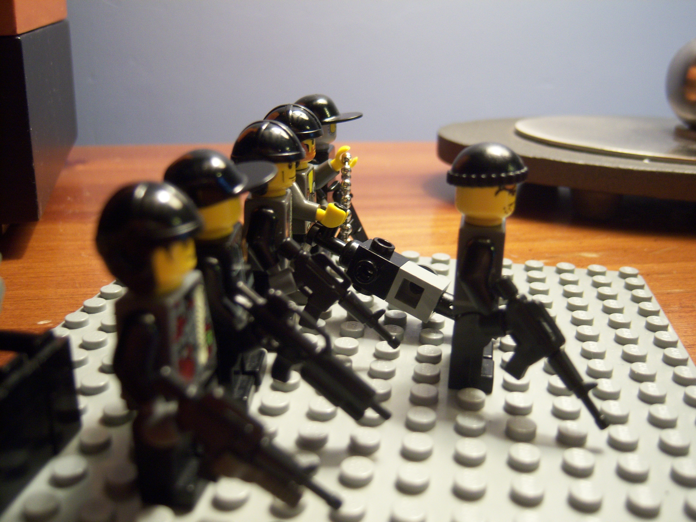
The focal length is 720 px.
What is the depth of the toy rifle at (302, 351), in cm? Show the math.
Endpoints: (236, 285), (359, 419)
Real size ≈ 2.8 cm
Size in the image = sqrt((359 - 236)^2 + (419 - 285)^2) = 182 px
Distance from the camera = focal length * real size / size in the image = 720 * 2.8 / 182 = 11.1 cm
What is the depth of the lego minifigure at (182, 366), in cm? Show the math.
Endpoints: (130, 184), (290, 505)
Real size ≈ 4.7 cm
Size in the image = sqrt((290 - 130)^2 + (505 - 184)^2) = 359 px
Distance from the camera = focal length * real size / size in the image = 720 * 4.7 / 359 = 9.4 cm
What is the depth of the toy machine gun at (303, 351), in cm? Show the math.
Endpoints: (236, 284), (359, 419)
Real size ≈ 2.8 cm
Size in the image = sqrt((359 - 236)^2 + (419 - 284)^2) = 183 px
Distance from the camera = focal length * real size / size in the image = 720 * 2.8 / 183 = 11.0 cm
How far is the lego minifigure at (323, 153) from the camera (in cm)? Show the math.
Endpoints: (324, 94), (359, 240)
Real size ≈ 3.8 cm
Size in the image = sqrt((359 - 324)^2 + (240 - 94)^2) = 150 px
Distance from the camera = focal length * real size / size in the image = 720 * 3.8 / 150 = 18.2 cm
